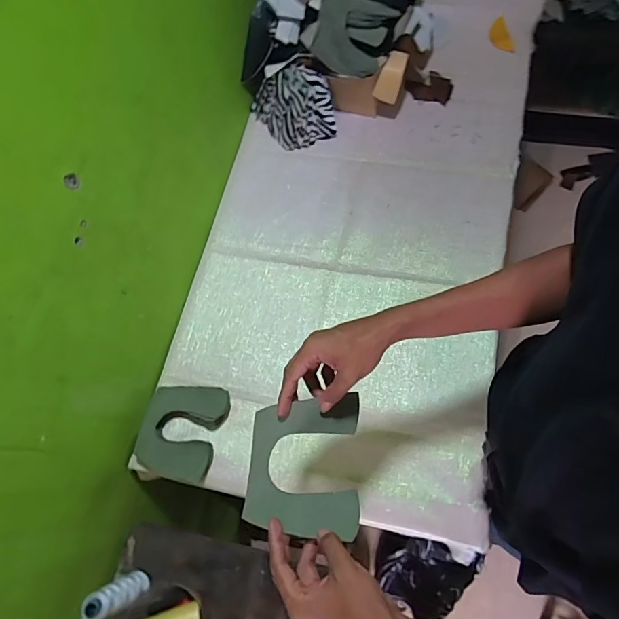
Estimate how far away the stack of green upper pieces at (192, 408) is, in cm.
76.2
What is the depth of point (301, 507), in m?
0.481
